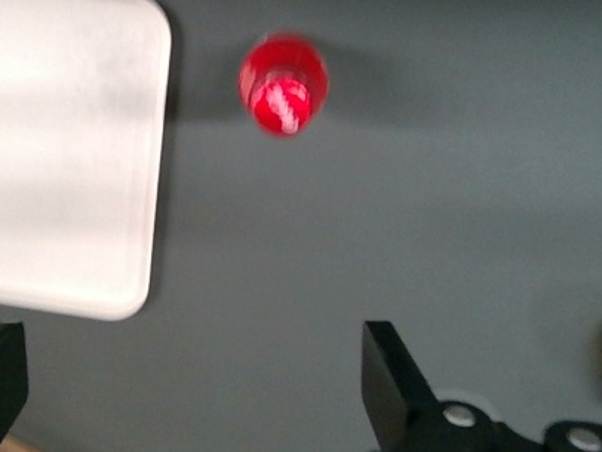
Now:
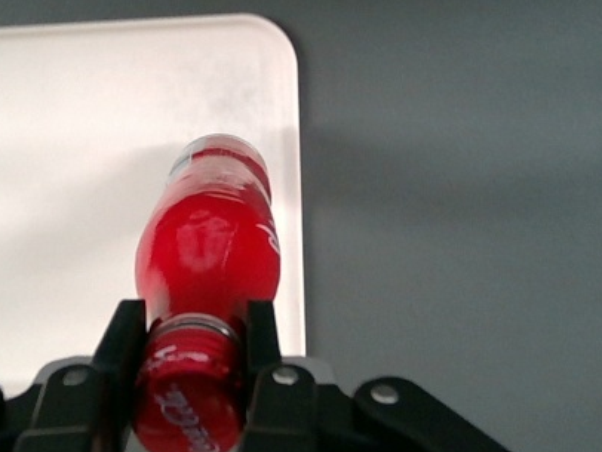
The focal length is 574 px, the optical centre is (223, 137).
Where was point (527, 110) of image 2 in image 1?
[360, 113]
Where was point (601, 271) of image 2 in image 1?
[403, 259]
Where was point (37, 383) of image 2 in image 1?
on the gripper
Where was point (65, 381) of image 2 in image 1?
on the gripper
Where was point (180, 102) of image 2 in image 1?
[72, 58]
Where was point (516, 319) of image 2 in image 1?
[329, 287]
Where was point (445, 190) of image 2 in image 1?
[284, 169]
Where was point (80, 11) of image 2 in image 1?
out of view
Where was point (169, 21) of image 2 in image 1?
out of view
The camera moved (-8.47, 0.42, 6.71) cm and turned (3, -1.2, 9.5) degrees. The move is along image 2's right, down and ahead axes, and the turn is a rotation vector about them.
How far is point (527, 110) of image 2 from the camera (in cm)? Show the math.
In image 1: (360, 113)
Lens distortion: small
Without the rotation = (360, 113) rotated by (-3, 1.2, -9.5) degrees = (369, 120)
Disparity in x = 369 - 527 = -158 px
Pixels from centre = 369 - 223 = 146 px
Depth = (focal length * move right - pixels from centre * move ahead) / disparity = (574 * (-8.47) - 146 * 6.71) / (-158) = (-4861.78 - 979.66) / (-158) = -5841.44 / (-158) = 37.0 cm
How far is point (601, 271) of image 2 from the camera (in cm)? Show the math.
In image 1: (403, 259)
Lens distortion: small
Without the rotation = (403, 259) rotated by (-3, 1.2, -9.5) degrees = (439, 258)
Disparity in x = 439 - 601 = -162 px
Pixels from centre = 439 - 223 = 216 px
Depth = (focal length * move right - pixels from centre * move ahead) / disparity = (574 * (-8.47) - 216 * 6.71) / (-162) = (-4861.78 - 1449.36) / (-162) = -6311.14 / (-162) = 39.0 cm
